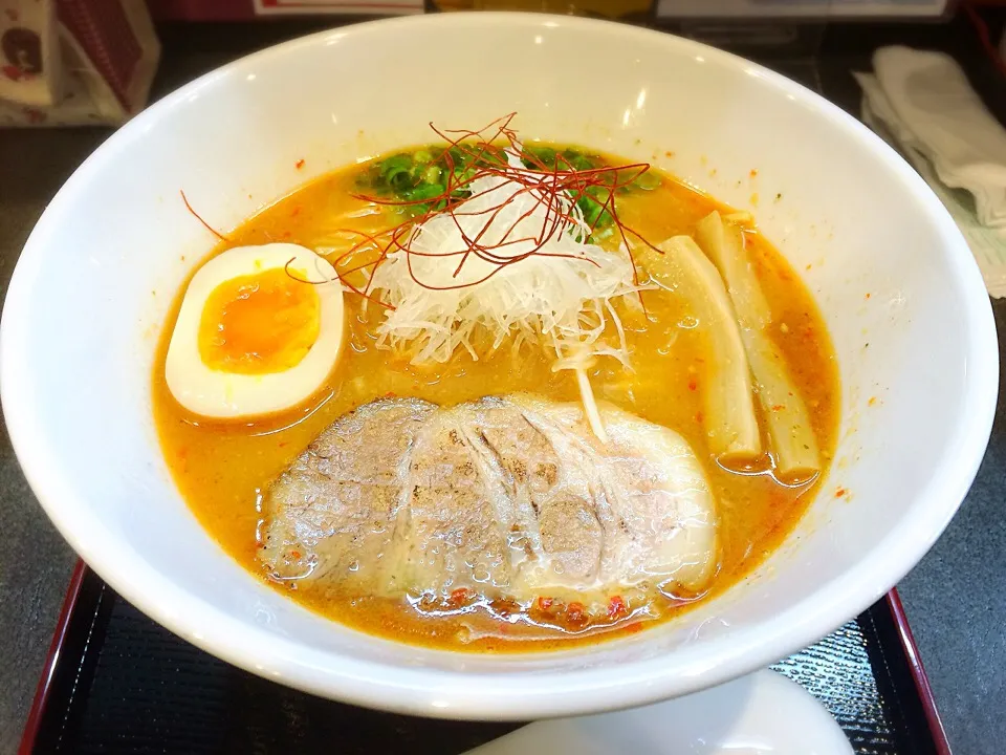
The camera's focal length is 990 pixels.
Q1. Need depth of the chashu pork slice at [493, 504] from the camera. Use a full sentence.
A1. From the lens, the chashu pork slice at [493, 504] is about 21.1 centimetres away.

Q2. Please tell me the depth of the shredded white leek as seen from the camera. Use a full sentence.
A2. The shredded white leek is at a depth of 24.6 centimetres.

Q3. Please report the distance between the lens and the soft-boiled egg half. Use a full sentence.
A3. The depth of the soft-boiled egg half is 23.9 centimetres.

Q4. How far away from the viewer does the egg white sit? Use a full sentence.
A4. The range from the camera to the egg white is 22.9 centimetres.

Q5. I'd like the distance from the camera to the second bamboo shoot strip at [763, 352]. Use a full sentence.
A5. From where the picture was taken, the second bamboo shoot strip at [763, 352] is about 24.2 centimetres away.

Q6. Depth of the surface at [509, 223] from the viewer? Use a full sentence.
A6. The distance from the camera to the surface at [509, 223] is 25.5 centimetres.

